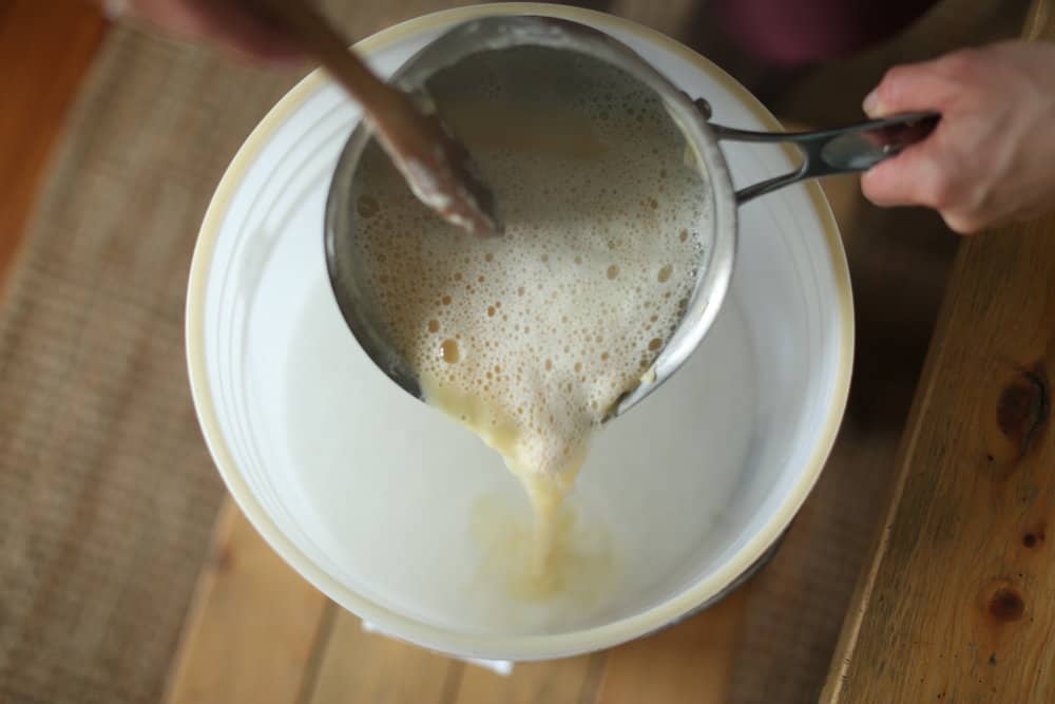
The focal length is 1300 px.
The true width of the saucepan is 18.6 centimetres.
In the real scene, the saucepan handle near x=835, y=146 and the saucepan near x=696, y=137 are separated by 6.5 centimetres, point to point.
